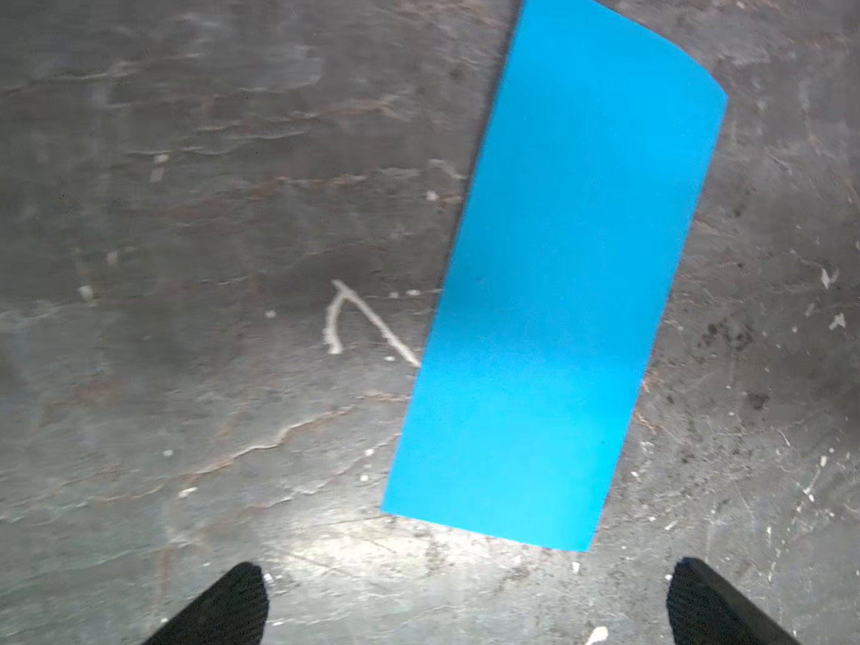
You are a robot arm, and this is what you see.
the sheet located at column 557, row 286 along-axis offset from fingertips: 4.2 inches
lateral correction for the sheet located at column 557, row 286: Right
